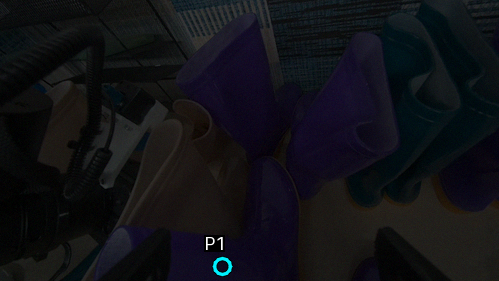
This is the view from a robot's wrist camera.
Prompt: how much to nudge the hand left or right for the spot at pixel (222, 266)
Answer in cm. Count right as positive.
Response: -5.0

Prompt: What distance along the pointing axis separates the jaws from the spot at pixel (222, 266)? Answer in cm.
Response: 6.4

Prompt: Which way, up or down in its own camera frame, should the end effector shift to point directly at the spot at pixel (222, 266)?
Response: down

